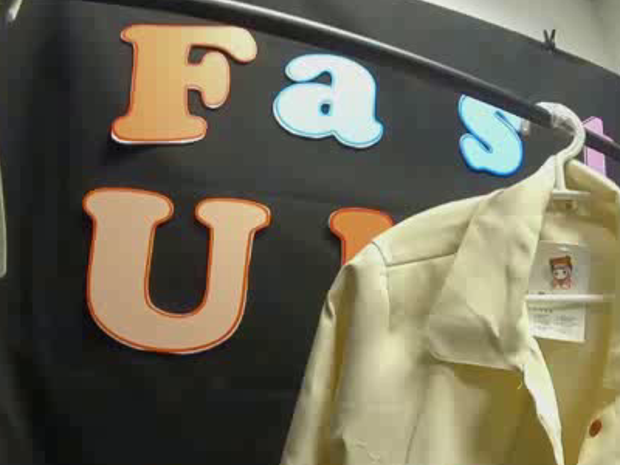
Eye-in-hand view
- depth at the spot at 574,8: 220.6 centimetres
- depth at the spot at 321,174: 94.5 centimetres
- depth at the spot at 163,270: 84.8 centimetres
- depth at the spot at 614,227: 39.7 centimetres
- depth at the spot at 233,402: 82.8 centimetres
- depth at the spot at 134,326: 81.3 centimetres
